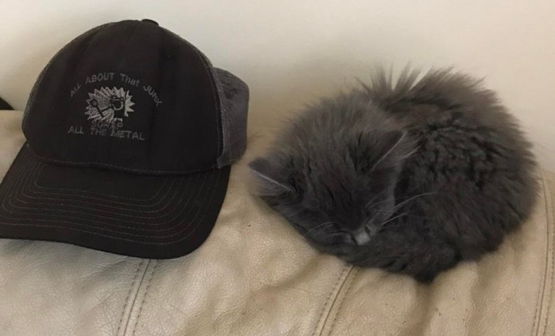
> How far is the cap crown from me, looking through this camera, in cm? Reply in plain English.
The cap crown appears at a camera distance of 71.3 cm.
